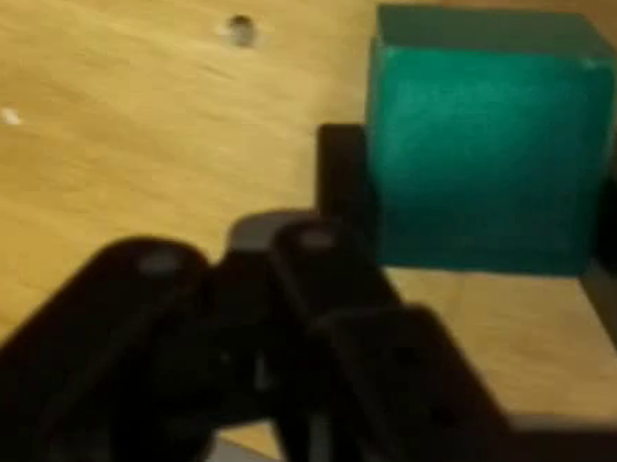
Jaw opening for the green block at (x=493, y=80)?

I'd put it at 0.035 metres.

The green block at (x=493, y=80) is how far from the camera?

Around 0.144 metres.

